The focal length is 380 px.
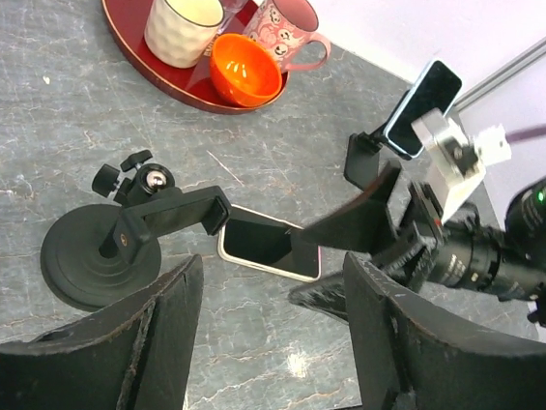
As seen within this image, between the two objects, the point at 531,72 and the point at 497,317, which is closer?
the point at 497,317

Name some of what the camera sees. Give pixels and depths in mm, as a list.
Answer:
- dark phone (270,248): 492 mm

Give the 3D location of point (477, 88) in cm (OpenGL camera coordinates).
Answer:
(56.5, 32.1, -104.1)

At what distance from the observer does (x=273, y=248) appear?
0.49m

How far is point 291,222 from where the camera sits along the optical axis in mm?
545

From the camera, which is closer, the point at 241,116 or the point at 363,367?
the point at 363,367

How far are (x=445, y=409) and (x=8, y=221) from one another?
1.331 feet

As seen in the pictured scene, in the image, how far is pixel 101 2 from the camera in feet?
1.74

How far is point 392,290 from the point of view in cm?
10.3

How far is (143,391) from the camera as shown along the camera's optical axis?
0.274 ft

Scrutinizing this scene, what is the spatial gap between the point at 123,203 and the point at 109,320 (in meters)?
0.20

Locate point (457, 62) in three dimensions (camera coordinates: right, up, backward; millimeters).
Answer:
(467, 360, -956)

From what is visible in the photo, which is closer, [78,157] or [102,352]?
[102,352]

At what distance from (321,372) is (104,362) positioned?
449 mm

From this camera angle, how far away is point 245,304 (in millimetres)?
451

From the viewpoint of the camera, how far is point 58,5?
1.613 ft

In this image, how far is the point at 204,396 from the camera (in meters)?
0.38

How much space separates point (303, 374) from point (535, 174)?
783 mm
